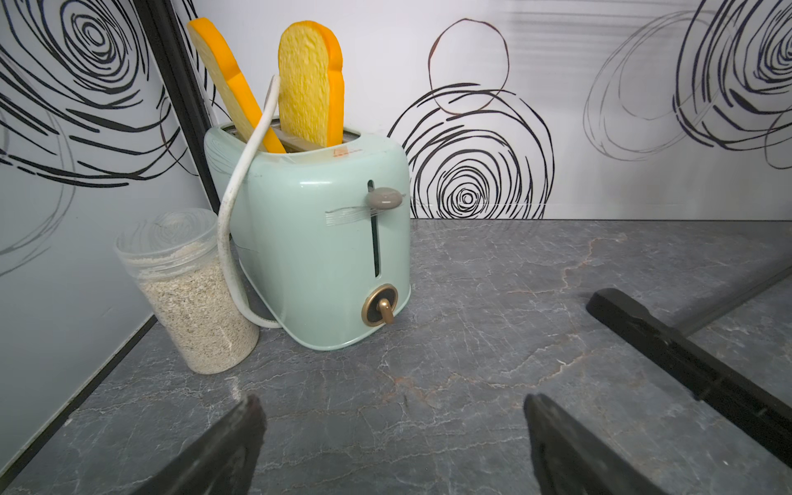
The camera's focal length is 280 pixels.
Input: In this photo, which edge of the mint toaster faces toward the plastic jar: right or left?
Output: Left
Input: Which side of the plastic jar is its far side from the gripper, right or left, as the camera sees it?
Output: Left
